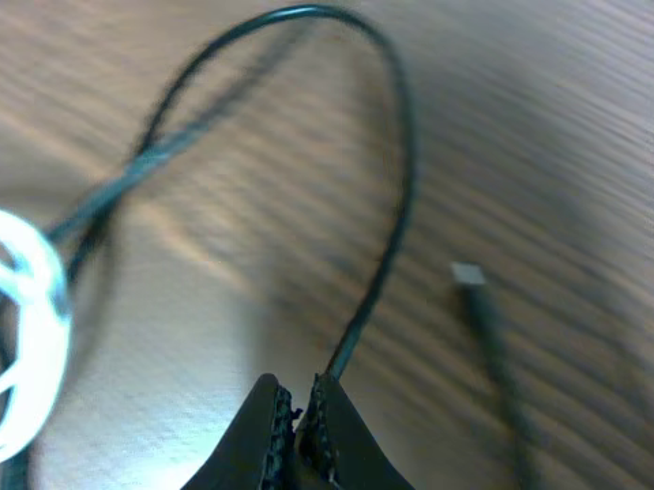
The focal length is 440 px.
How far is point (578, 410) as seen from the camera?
15.6 cm

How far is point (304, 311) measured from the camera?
6.29 inches

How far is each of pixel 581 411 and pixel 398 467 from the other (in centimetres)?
6.6

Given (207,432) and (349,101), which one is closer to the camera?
(207,432)

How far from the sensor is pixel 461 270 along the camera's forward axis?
166 mm

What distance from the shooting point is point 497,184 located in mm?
174

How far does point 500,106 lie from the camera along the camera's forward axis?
0.18 metres

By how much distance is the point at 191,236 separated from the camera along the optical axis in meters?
0.16

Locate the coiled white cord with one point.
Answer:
(38, 294)

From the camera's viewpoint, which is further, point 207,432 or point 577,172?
point 577,172

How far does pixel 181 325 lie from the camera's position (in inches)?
6.17

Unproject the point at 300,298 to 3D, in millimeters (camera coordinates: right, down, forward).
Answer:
(-10, 20, 161)

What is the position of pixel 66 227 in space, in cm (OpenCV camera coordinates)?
(-10.0, -0.7, 16.3)

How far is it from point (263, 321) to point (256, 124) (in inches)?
3.08

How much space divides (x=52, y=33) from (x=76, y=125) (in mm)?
47

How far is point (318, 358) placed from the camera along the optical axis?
156mm

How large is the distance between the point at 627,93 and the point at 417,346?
13.4cm

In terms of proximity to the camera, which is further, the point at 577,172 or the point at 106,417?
the point at 577,172
